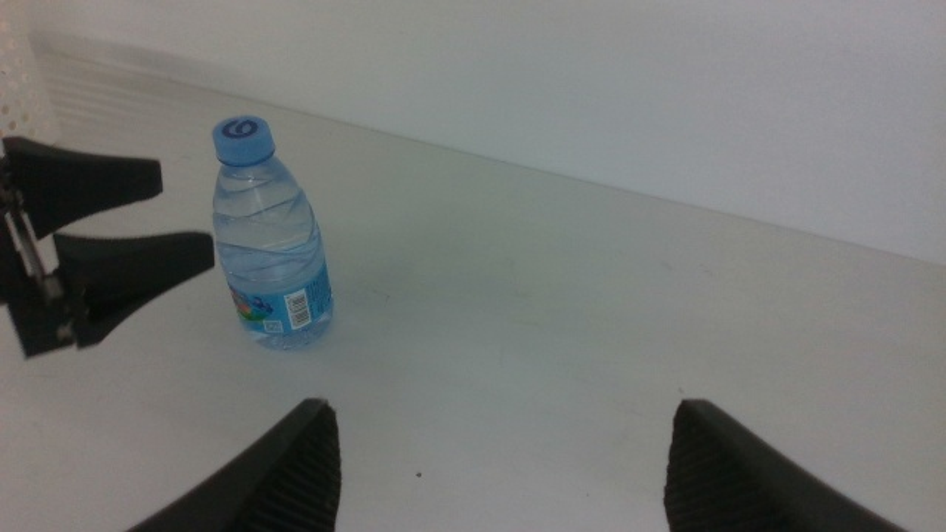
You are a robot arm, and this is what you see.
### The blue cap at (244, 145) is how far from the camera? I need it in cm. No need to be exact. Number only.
37

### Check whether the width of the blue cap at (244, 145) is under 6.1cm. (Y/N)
Y

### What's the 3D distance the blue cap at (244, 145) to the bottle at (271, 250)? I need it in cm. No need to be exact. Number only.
7

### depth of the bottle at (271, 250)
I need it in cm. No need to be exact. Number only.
42

